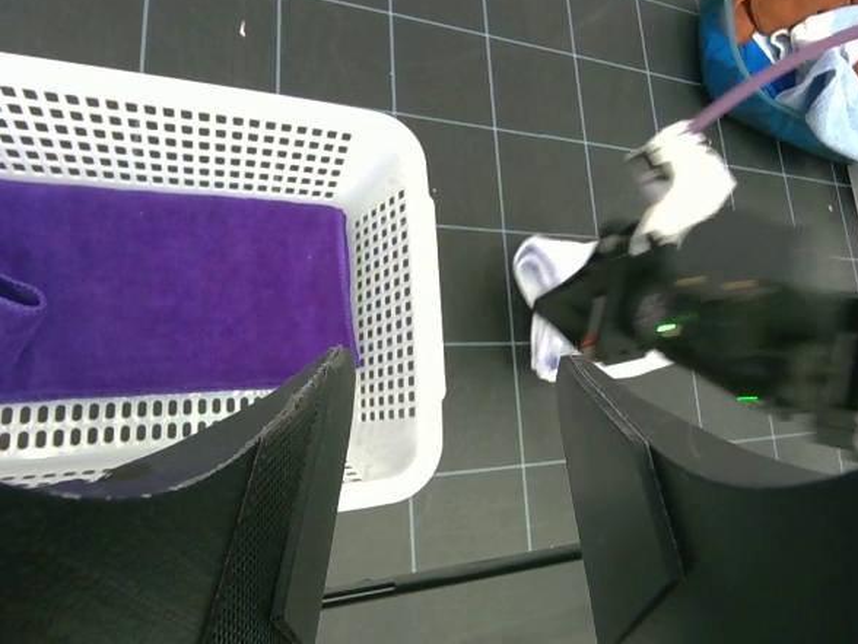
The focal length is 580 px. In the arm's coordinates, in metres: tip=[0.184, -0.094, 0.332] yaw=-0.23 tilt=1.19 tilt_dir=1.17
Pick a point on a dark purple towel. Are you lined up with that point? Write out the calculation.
Dark purple towel: pixel (137, 292)
Where the gripper would land if it went straight down: (296, 429)
Gap right in the image ~ -0.116 m
Gap up in the image ~ 0.088 m
Image right, in the arm's axes = (cos(yaw), sin(yaw)) = (cos(-0.23), sin(-0.23)) = (0.974, -0.228)
Image up, in the arm's axes = (-sin(yaw), cos(yaw)) = (0.228, 0.974)
Move = gap right * image right + gap up * image up = -0.116 * (0.974, -0.228) + 0.088 * (0.228, 0.974) = (-0.093, 0.112) m
New position = tip + move = (0.184, -0.094) + (-0.093, 0.112) = (0.091, 0.018) m
Distance to move = sqrt((-0.093)**2 + 0.112**2) = 0.146 m
Lined up (within 0.02 m)? 0.146 >= 0.02, so no
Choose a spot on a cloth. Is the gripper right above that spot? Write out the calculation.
Cloth: pixel (546, 263)
Where the gripper would land if it went straight down: (296, 429)
Gap right in the image ~ 0.176 m
Gap up in the image ~ 0.130 m
Image right, in the arm's axes = (cos(yaw), sin(yaw)) = (cos(-0.23), sin(-0.23)) = (0.974, -0.228)
Image up, in the arm's axes = (-sin(yaw), cos(yaw)) = (0.228, 0.974)
Move = gap right * image right + gap up * image up = 0.176 * (0.974, -0.228) + 0.130 * (0.228, 0.974) = (0.201, 0.086) m
New position = tip + move = (0.184, -0.094) + (0.201, 0.086) = (0.385, -0.008) m
Distance to move = sqrt(0.201**2 + 0.086**2) = 0.219 m
Lined up (within 0.02 m)? 0.219 >= 0.02, so no
